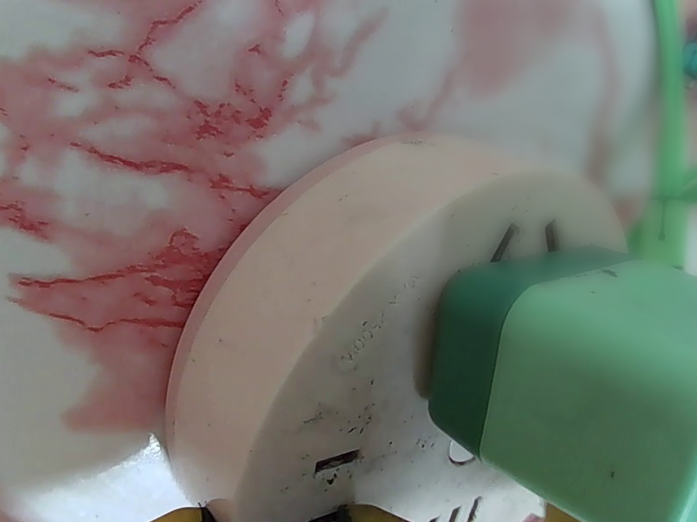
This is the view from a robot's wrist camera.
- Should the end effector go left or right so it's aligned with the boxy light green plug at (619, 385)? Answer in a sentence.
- Relative to the end effector, the boxy light green plug at (619, 385) falls on the right.
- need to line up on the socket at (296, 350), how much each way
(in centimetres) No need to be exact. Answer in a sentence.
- Pointing the fingers straight at the socket at (296, 350) calls for a shift of 1 centimetre to the right and 4 centimetres up.
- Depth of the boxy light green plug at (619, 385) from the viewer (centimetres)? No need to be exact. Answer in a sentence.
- From the lens, the boxy light green plug at (619, 385) is about 6 centimetres away.
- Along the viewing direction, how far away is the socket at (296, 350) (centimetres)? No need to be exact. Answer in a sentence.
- The socket at (296, 350) lies at roughly 7 centimetres from the camera.
